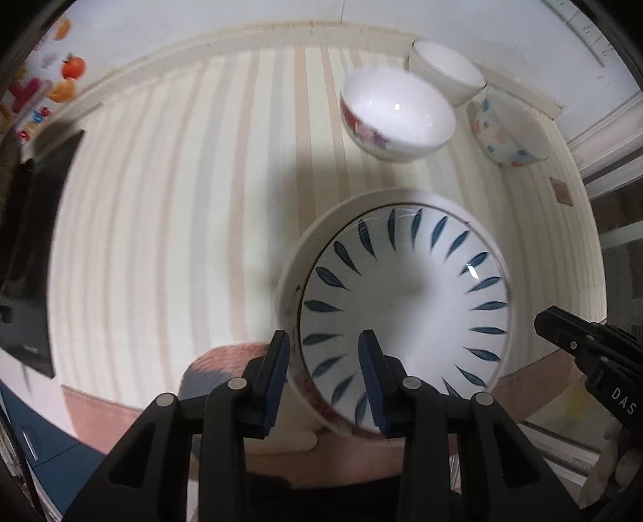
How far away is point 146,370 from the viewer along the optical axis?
17.0 centimetres

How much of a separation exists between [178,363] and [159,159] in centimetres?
21.7

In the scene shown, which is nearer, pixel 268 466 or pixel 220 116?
pixel 268 466

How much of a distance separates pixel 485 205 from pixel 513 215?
0.160 feet

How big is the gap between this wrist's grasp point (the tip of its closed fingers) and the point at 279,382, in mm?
48

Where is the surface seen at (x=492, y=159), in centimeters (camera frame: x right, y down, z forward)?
(21.4, -14.0, 23.3)

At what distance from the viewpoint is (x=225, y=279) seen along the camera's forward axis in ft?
0.629

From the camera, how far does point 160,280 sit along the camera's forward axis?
188mm

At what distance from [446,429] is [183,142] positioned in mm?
315

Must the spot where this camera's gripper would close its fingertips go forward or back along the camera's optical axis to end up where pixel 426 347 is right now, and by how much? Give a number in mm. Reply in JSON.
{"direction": "forward", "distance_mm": 35}

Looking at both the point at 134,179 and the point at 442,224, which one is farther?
the point at 134,179

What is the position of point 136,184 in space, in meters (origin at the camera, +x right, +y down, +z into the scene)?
(-0.209, -0.097, 0.207)

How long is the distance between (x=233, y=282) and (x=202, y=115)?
21.2cm

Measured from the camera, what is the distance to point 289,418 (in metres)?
0.176

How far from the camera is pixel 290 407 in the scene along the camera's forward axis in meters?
0.178

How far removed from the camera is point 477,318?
0.518 ft

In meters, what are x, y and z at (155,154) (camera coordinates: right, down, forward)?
(-0.193, -0.134, 0.215)

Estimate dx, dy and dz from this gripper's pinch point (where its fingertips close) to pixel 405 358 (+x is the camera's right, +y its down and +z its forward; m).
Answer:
(0.061, 0.029, 0.034)

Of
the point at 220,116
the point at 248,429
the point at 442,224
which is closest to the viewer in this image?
the point at 248,429

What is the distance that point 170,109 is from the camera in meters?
0.230

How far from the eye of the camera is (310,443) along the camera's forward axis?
0.177 m

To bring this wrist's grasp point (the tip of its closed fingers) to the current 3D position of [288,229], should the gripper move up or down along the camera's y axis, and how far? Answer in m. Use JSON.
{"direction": "up", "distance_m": 0.069}

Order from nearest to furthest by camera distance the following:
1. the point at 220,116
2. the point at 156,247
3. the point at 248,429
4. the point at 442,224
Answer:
the point at 248,429 → the point at 442,224 → the point at 156,247 → the point at 220,116

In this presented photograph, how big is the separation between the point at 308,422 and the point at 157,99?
447 millimetres

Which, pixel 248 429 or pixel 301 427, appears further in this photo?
pixel 301 427

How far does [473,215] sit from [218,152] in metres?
0.270

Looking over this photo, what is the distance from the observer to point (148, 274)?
188 mm
